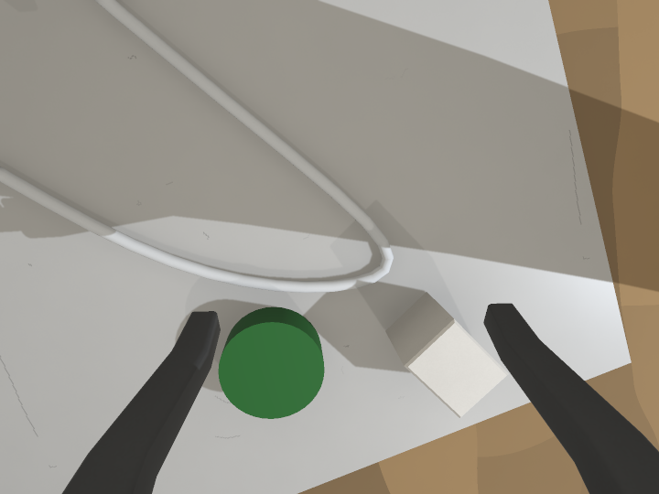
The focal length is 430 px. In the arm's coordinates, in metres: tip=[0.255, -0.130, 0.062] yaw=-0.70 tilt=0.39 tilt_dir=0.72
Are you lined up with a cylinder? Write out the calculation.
Cylinder: pixel (272, 363)
Going straight down, the gripper lands at: (329, 255)
Error right in the picture ≈ -0.031 m
Error up in the picture ≈ -0.048 m
Picture right, in the arm's axes = (cos(yaw), sin(yaw)) = (cos(-0.70), sin(-0.70)) = (0.765, -0.644)
Picture up, in the arm's axes = (-sin(yaw), cos(yaw)) = (0.644, 0.765)
Move = error right × picture right + error up × picture up = -0.031 × (0.765, -0.644) + (-0.048) × (0.644, 0.765) = (-0.055, -0.017) m
Target = tip + move = (0.255, -0.130) + (-0.055, -0.017) = (0.200, -0.147) m
Length of the move = √((-0.055)² + (-0.017)²) = 0.058 m
Lined up (within 0.02 m)? 0.058 ≥ 0.02, so no
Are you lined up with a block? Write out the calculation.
Block: pixel (444, 355)
Going straight down, the gripper lands at: (329, 255)
Error right in the picture ≈ 0.048 m
Error up in the picture ≈ -0.040 m
Picture right, in the arm's axes = (cos(yaw), sin(yaw)) = (cos(-0.70), sin(-0.70)) = (0.765, -0.644)
Picture up, in the arm's axes = (-sin(yaw), cos(yaw)) = (0.644, 0.765)
Move = error right × picture right + error up × picture up = 0.048 × (0.765, -0.644) + (-0.040) × (0.644, 0.765) = (0.011, -0.062) m
Target = tip + move = (0.255, -0.130) + (0.011, -0.062) = (0.266, -0.192) m
Length of the move = √(0.011² + (-0.062)²) = 0.063 m
Lined up (within 0.02 m)? 0.063 ≥ 0.02, so no
